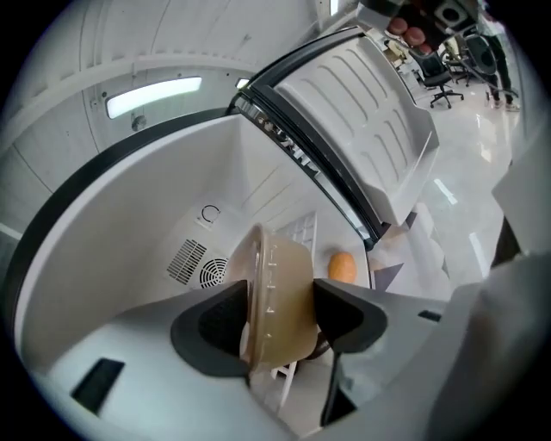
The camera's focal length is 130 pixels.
Let me check the distance from the spot at pixel (x=291, y=295) to the container @ (x=278, y=283). [meters]
0.012 m.
From where this photo was taken, how far away is the container @ (x=278, y=283) (meters)?
0.075 m.
Check which of the spot at pixel (x=211, y=157) and the spot at pixel (x=236, y=244) is farther from the camera.
The spot at pixel (x=236, y=244).
What is the distance between the camera and the spot at pixel (x=343, y=226) (meters)?
0.300 m.
Order the spot at pixel (x=310, y=234) and the spot at pixel (x=195, y=133) by distance to the camera: which is closest?
The spot at pixel (x=195, y=133).
How far away does the spot at pixel (x=329, y=134) sit from the point where this was shot (meters)?
0.188 m.
What distance separates the spot at pixel (x=291, y=295) from the camera (meters)?
0.075 m.
How far is it from the spot at pixel (x=236, y=244) over to the spot at pixel (x=310, y=234) (meters)?
0.178 m.
